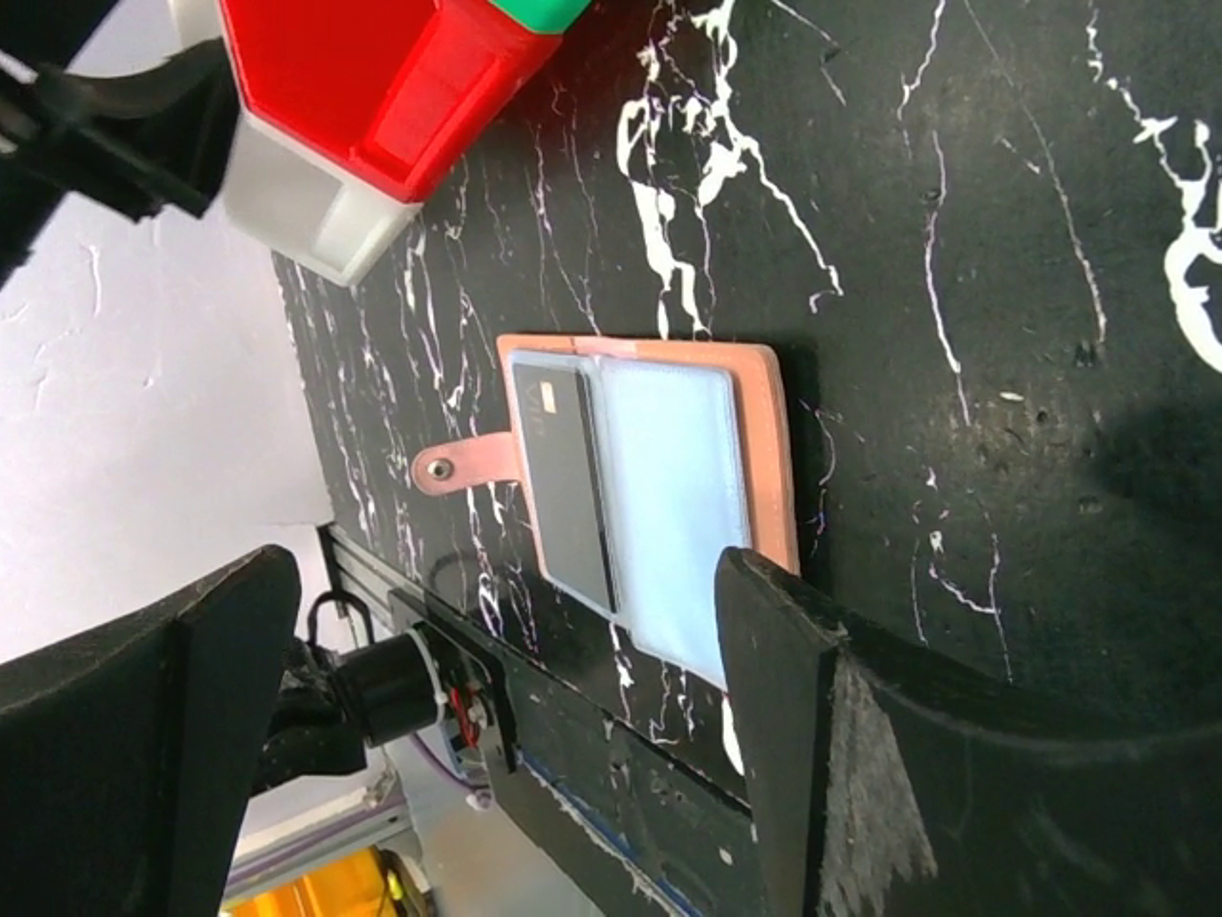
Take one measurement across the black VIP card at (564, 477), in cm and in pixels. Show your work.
True span ≈ 8.7 cm
Edge pixels: (548, 366), (582, 597)
Span in the image = √((582 - 548)² + (597 - 366)²) = 233 px
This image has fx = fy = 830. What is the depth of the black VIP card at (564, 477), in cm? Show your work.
Depth = focal length · true span / span in the image = 830 · 8.7 / 233 = 31.0 cm
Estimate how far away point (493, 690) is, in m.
0.46
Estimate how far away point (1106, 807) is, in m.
0.05
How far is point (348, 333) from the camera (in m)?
0.56
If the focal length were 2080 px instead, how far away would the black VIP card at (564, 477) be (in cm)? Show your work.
Depth = focal length · true span / span in the image = 2080 · 8.7 / 233 = 77.7 cm
